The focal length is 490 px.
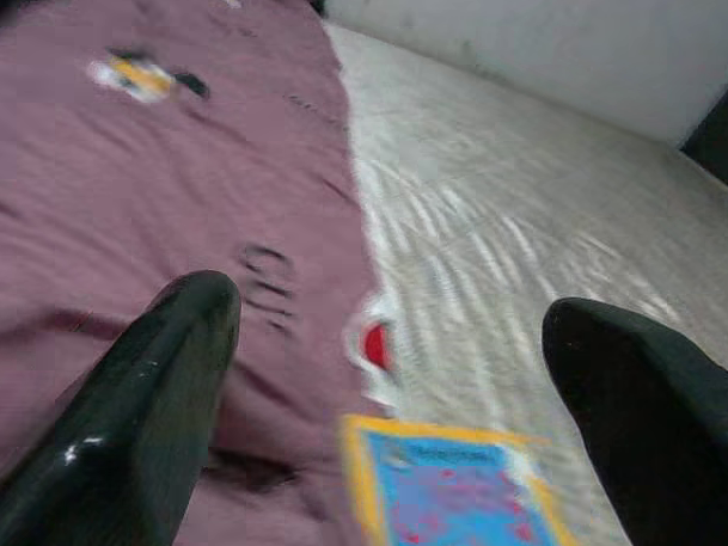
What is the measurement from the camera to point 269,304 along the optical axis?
0.38 meters

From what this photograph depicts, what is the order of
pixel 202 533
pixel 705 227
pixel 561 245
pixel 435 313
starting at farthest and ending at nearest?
1. pixel 705 227
2. pixel 561 245
3. pixel 435 313
4. pixel 202 533

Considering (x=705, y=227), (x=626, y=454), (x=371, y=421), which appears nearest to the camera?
(x=626, y=454)

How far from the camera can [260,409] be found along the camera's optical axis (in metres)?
0.25

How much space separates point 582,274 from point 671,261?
287 millimetres

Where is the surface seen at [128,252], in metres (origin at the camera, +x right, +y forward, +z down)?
(-0.178, 0.367, -0.015)

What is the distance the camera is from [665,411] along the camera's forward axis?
6.5cm

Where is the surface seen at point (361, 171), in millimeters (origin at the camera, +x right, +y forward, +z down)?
(-3, 673, -141)

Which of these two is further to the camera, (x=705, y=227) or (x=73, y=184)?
(x=705, y=227)

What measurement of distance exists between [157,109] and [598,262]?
630 millimetres

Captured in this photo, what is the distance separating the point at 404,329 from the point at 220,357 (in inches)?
14.48

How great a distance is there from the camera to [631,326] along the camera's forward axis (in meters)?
0.08

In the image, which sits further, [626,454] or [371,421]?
[371,421]

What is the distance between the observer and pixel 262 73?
29.23 inches

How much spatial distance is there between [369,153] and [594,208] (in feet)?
1.50

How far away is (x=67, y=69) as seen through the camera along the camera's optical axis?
553 millimetres

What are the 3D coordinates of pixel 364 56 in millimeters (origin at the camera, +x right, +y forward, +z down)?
(0, 1139, -508)

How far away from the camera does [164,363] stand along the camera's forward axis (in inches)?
2.62

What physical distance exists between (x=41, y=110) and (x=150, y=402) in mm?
521

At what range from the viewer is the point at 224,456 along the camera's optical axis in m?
0.27

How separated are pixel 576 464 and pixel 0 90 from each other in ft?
2.06

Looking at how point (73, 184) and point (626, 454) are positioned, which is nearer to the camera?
point (626, 454)

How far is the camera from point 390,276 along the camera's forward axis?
50.8cm
